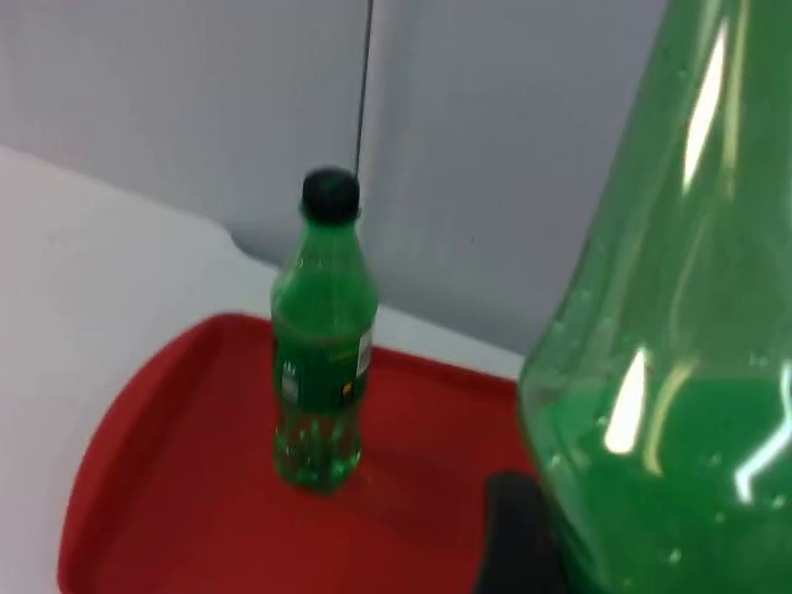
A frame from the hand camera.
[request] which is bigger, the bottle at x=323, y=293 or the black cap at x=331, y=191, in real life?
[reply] bottle
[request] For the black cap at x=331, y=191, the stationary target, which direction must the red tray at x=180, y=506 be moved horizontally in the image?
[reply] right
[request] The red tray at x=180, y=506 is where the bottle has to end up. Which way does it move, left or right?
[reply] left
